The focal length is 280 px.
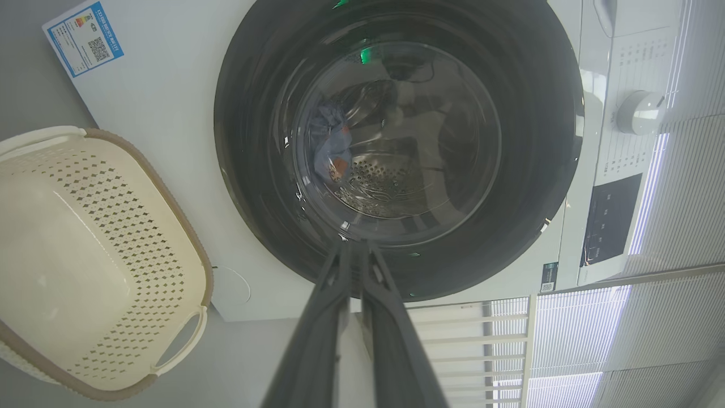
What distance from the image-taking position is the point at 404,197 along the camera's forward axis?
45.2cm

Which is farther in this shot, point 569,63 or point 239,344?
point 239,344

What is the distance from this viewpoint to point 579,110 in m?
0.29

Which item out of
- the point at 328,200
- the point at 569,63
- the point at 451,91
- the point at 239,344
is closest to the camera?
the point at 569,63

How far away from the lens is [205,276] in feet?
1.36

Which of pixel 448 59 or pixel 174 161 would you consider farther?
pixel 174 161

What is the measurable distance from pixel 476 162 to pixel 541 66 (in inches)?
5.44

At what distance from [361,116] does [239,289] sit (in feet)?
1.28

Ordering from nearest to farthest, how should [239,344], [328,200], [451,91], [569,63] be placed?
[569,63] < [451,91] < [328,200] < [239,344]

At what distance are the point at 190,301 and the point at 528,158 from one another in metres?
0.51

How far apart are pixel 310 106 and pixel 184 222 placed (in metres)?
0.25

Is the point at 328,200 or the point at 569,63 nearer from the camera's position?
the point at 569,63

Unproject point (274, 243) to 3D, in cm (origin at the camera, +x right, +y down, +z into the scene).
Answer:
(-12.7, 6.7, 40.1)

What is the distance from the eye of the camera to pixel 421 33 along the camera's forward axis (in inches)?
12.19

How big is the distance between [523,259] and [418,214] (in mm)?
177

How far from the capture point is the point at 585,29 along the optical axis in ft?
0.93

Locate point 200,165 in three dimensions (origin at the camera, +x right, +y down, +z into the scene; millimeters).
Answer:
(-239, -49, 404)

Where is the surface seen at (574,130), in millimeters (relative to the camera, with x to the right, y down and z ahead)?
(240, -76, 300)

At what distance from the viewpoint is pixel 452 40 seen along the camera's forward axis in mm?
304

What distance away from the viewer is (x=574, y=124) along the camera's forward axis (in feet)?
0.98

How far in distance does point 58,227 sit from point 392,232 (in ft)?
1.53

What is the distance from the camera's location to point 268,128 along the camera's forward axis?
351 millimetres

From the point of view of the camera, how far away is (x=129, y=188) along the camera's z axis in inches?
14.18
